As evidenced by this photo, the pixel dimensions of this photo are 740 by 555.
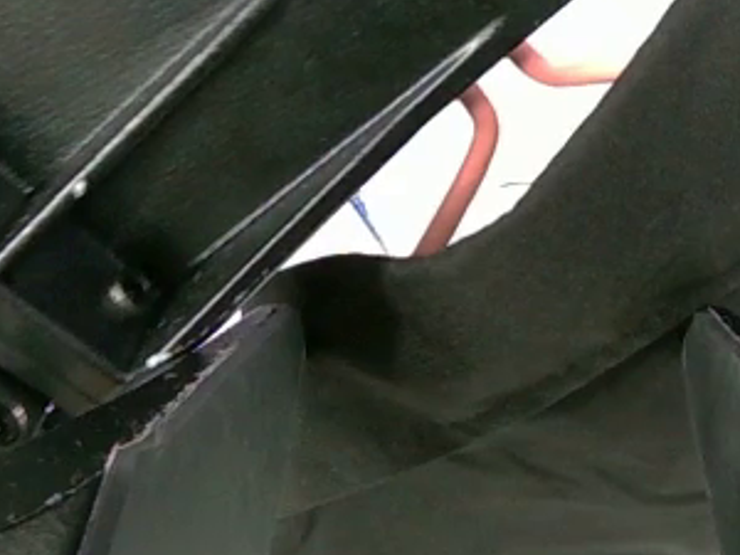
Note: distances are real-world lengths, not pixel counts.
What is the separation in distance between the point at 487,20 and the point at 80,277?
0.193 ft

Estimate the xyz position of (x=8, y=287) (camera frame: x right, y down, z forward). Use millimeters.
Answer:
(-41, 1, 118)

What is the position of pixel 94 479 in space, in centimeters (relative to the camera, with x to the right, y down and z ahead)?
(-2.4, 1.7, 8.9)

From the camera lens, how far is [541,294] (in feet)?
0.48

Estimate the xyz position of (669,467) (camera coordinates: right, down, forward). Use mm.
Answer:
(53, 33, 167)

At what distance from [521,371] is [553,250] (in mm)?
20

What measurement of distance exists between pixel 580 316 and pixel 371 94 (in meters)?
0.05

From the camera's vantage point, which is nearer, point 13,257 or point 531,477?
point 13,257

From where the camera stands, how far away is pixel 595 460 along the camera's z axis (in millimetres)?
168

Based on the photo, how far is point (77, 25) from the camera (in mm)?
108

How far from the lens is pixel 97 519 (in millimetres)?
84

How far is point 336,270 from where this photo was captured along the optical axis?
14.9 cm

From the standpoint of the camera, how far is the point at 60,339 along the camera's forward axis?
12.1 centimetres

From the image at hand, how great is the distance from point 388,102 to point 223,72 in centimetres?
1.9

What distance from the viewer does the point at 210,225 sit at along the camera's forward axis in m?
0.12

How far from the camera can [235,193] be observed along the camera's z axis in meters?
0.12

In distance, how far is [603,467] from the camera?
169 mm

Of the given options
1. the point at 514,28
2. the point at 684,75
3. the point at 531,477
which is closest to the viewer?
the point at 514,28

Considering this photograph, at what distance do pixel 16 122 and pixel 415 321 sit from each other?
0.06m

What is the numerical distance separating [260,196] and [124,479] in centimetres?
4.4

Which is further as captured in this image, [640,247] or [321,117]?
[640,247]

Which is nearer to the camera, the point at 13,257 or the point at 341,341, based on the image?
the point at 13,257

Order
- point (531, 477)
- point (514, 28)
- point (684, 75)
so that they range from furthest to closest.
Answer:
point (531, 477) → point (684, 75) → point (514, 28)
